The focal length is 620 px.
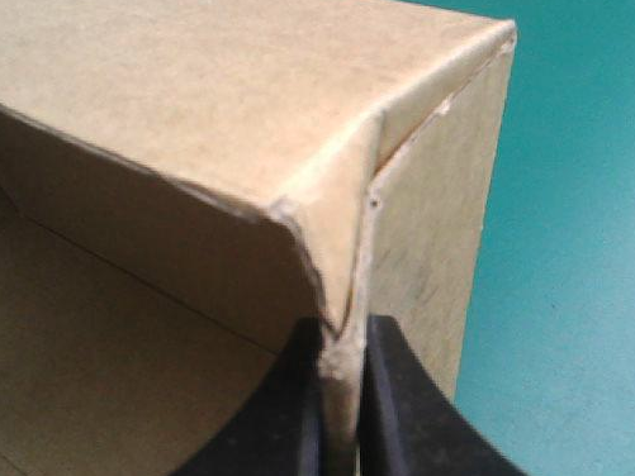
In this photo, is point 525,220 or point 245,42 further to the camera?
point 525,220

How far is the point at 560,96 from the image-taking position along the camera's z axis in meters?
0.388

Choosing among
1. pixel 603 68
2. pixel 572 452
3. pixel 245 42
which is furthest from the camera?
pixel 603 68

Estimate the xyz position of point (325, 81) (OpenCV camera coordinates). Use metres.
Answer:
(0.001, -0.029, 0.116)

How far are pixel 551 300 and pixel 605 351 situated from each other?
0.105 ft

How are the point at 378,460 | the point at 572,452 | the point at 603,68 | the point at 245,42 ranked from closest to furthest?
the point at 378,460
the point at 245,42
the point at 572,452
the point at 603,68

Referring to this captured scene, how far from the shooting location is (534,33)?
0.433 meters

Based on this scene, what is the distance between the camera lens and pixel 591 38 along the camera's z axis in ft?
1.380

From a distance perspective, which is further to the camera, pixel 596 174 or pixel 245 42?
pixel 596 174

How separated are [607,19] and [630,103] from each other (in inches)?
3.64

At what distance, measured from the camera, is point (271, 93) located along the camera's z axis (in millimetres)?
112

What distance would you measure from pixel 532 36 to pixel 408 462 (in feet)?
1.373

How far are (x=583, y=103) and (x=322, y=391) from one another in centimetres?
34.8

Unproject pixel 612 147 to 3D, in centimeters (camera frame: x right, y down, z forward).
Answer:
(17.0, -5.2, 35.5)

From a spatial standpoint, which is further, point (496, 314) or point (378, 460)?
point (496, 314)

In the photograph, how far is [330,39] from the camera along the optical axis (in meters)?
0.133

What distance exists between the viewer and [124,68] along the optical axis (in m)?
0.122

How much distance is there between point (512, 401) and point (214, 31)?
0.202m

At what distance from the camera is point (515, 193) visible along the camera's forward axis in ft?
1.122

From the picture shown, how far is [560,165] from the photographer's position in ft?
1.152

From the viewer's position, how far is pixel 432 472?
0.072 metres

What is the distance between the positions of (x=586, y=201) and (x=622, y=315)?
0.071 meters

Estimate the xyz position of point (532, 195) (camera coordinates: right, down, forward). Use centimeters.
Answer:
(11.8, -2.3, 34.0)
